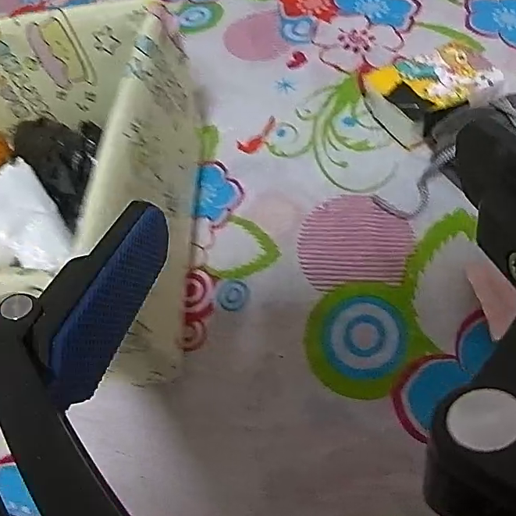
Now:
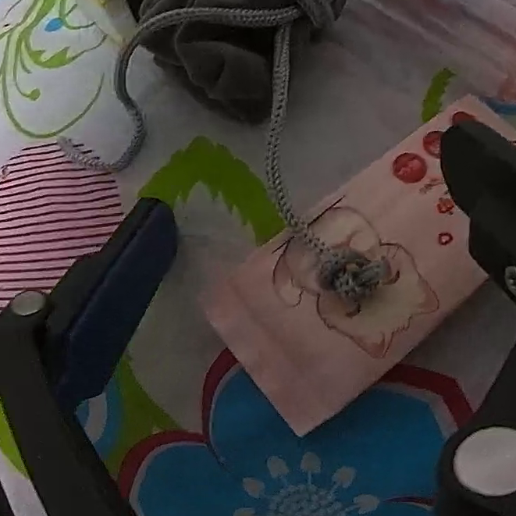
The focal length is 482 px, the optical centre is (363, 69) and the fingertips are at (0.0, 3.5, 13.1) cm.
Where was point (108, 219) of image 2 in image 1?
[406, 244]
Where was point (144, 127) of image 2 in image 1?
[427, 198]
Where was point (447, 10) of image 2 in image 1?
out of view
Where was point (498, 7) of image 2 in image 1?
out of view
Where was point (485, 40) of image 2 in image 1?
out of view
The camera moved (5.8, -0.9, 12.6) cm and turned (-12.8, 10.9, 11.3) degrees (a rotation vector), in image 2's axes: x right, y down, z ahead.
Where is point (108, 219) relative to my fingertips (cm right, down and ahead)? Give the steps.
Match in image 1: (406, 244)
Lens distortion: too large to triangulate
Depth ≈ 11.4 cm
Right of the camera ≈ -7.0 cm
Down from the camera ≈ 4.1 cm
From the fingertips = (right, down, depth) − fingertips = (-7.0, 4.1, 11.4) − (0.0, 3.5, 13.1) = (-7.0, 0.6, -1.7) cm
Between the fingers? no
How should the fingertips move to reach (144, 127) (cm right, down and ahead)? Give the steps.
Match in image 1: (427, 198)
Lens distortion: too large to triangulate
Depth ≈ 13.2 cm
Right of the camera ≈ -6.5 cm
Down from the camera ≈ 1.7 cm
From the fingertips = (right, down, depth) − fingertips = (-6.5, 1.7, 13.2) − (0.0, 3.5, 13.1) = (-6.5, -1.8, 0.1) cm
Between the fingers? no
